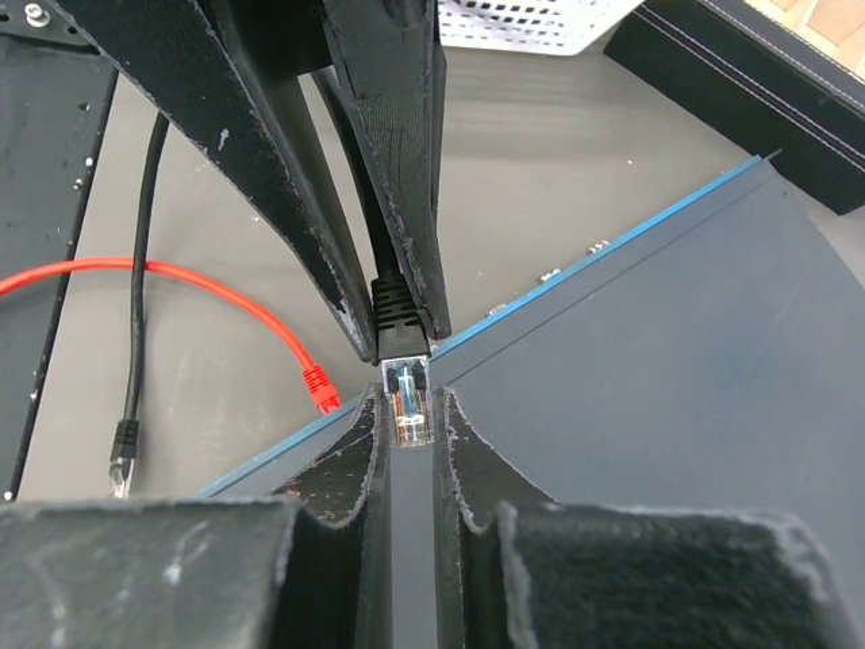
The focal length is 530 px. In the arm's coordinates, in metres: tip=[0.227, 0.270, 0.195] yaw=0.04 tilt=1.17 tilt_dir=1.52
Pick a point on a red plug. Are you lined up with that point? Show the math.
Red plug: at (322, 391)
Where the gripper would land if lowered straight down: (358, 445)
Gap right in the image ≈ -0.024 m
Gap up in the image ≈ 0.027 m
Image right, in the arm's axes = (cos(yaw), sin(yaw)) = (cos(0.04), sin(0.04)) = (0.999, 0.040)
Image up, in the arm's axes = (-sin(yaw), cos(yaw)) = (-0.040, 0.999)
Move = gap right · image right + gap up · image up = -0.024 · (0.999, 0.040) + 0.027 · (-0.040, 0.999) = (-0.025, 0.026) m
Target = tip + move = (0.227, 0.270) + (-0.025, 0.026) = (0.202, 0.296) m
Length of the move = √((-0.025)² + 0.026²) = 0.036 m
Lined up (within 0.02 m)? 0.036 ≥ 0.02, so no
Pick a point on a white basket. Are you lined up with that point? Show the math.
White basket: at (562, 27)
Where the gripper would land if lowered straight down: (358, 445)
Gap right in the image ≈ 0.128 m
Gap up in the image ≈ 0.293 m
Image right, in the arm's axes = (cos(yaw), sin(yaw)) = (cos(0.04), sin(0.04)) = (0.999, 0.040)
Image up, in the arm's axes = (-sin(yaw), cos(yaw)) = (-0.040, 0.999)
Move = gap right · image right + gap up · image up = 0.128 · (0.999, 0.040) + 0.293 · (-0.040, 0.999) = (0.116, 0.298) m
Target = tip + move = (0.227, 0.270) + (0.116, 0.298) = (0.343, 0.568) m
Length of the move = √(0.116² + 0.298²) = 0.320 m
Lined up (within 0.02 m)? 0.320 ≥ 0.02, so no
